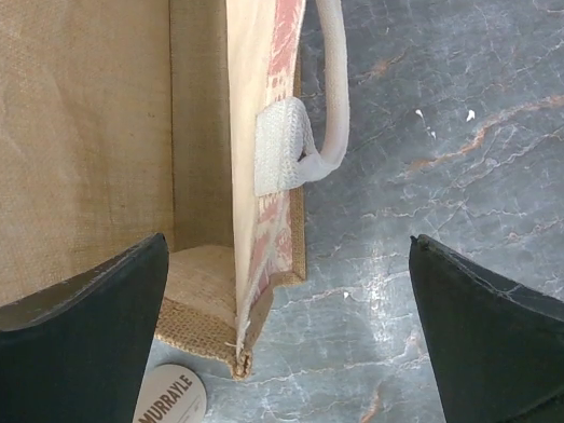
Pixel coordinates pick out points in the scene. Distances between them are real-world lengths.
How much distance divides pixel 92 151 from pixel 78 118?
0.025 metres

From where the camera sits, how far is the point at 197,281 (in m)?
0.218

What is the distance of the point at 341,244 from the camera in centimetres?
40.1

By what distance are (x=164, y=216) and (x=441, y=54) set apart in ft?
0.993

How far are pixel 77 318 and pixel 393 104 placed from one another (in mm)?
364

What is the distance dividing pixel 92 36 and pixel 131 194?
0.123 m

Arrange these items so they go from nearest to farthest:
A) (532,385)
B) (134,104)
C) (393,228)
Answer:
(532,385) < (134,104) < (393,228)

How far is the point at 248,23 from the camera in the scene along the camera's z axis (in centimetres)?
24.7

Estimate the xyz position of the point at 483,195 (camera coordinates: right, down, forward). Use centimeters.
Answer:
(18.7, -1.5, 38.4)

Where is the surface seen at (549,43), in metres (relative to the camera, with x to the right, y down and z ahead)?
(0.248, -0.155, 0.377)

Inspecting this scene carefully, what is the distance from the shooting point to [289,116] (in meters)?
0.167

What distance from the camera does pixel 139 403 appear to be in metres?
0.334

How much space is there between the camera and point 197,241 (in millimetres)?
413

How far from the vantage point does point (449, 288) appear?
0.114m

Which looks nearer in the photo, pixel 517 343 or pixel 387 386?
pixel 517 343

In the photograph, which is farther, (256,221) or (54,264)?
(54,264)

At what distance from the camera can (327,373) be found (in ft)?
1.321

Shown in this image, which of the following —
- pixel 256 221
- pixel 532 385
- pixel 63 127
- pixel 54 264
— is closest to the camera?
pixel 532 385

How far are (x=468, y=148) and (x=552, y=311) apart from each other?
13.19 inches

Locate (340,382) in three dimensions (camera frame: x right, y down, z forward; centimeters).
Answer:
(5.5, 16.2, 40.1)

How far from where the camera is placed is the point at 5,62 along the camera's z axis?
0.241m

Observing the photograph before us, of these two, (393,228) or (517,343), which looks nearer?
(517,343)

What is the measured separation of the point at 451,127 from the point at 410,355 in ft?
0.710
